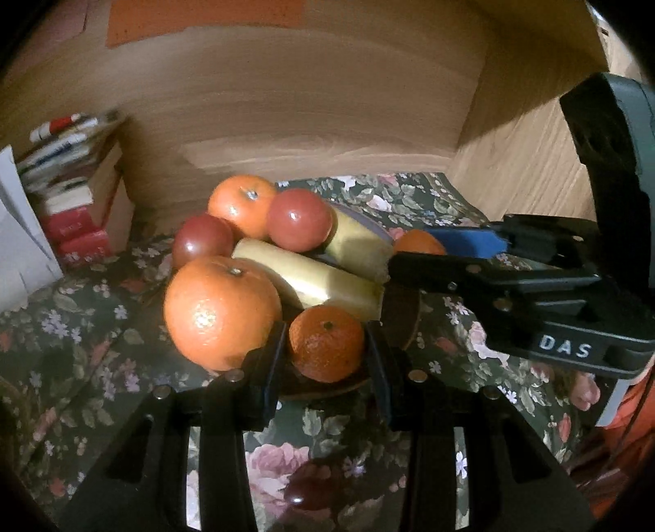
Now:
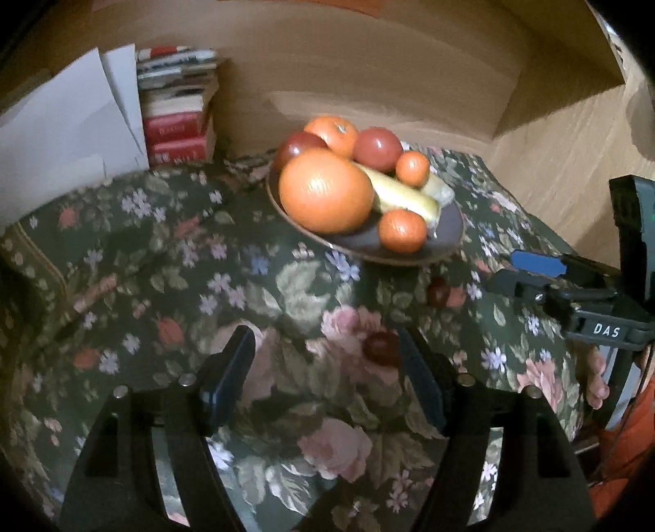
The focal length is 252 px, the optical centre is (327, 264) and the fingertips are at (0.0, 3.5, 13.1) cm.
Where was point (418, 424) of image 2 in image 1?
out of view
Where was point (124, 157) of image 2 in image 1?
[37, 265]
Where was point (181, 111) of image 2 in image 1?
[73, 207]
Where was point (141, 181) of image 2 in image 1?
[51, 301]
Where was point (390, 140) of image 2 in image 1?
[309, 208]
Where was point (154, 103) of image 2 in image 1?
[49, 200]
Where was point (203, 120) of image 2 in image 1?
[103, 207]
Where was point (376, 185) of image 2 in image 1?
[291, 279]
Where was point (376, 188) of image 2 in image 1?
[292, 283]
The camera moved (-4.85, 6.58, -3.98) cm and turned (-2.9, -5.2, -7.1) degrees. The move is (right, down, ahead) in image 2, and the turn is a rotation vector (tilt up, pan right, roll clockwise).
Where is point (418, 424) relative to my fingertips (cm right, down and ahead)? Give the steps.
Same point in image 1: out of view, so can't triangulate
Depth by eye ~ 11.2 cm
Right of the camera ~ 5.0 cm
Down from the camera ~ 8.8 cm
From the fingertips = (right, down, depth) - fingertips = (5.0, 8.8, 11.2) - (0.0, 3.5, 13.1) = (5.0, 5.3, -1.9) cm
Is that point where the fingertips would close? no
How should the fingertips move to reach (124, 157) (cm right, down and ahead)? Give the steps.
Same point in image 1: (37, 265)
Lens distortion: too large to triangulate
Depth by eye ~ 16.1 cm
Right of the camera ~ -18.8 cm
Down from the camera ~ -10.0 cm
From the fingertips = (right, down, depth) - fingertips = (-18.8, -10.0, 16.1) - (0.0, 3.5, 13.1) = (-18.8, -13.5, 3.0) cm
Is that point where the fingertips would close? no
